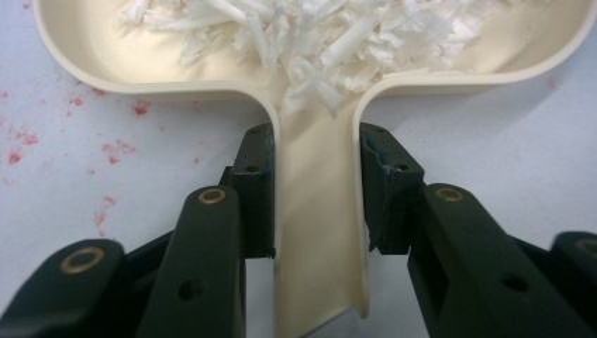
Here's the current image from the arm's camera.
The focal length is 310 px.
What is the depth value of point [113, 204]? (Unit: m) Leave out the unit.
0.114
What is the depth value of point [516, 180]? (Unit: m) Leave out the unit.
0.108
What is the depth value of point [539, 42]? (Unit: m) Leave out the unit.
0.098
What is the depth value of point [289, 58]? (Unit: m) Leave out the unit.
0.099
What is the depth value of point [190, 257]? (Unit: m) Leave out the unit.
0.050
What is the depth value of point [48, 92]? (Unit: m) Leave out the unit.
0.117
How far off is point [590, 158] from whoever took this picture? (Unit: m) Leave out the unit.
0.107
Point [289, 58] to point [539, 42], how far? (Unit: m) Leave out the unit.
0.081
